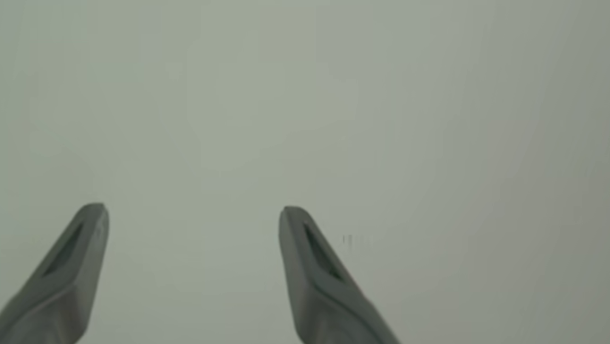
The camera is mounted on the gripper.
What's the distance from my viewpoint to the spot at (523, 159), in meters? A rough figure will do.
0.56 meters
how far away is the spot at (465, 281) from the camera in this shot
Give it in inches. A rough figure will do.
22 inches
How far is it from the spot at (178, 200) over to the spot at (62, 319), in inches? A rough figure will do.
20 inches
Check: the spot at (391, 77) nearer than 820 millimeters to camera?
Yes
